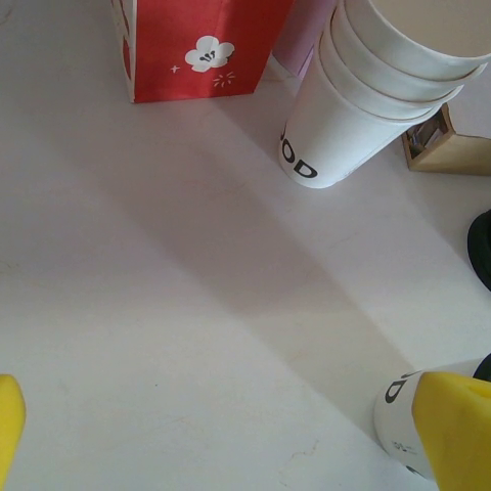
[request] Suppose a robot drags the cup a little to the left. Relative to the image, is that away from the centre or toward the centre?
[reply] toward the centre
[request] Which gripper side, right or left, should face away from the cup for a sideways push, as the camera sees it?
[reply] left
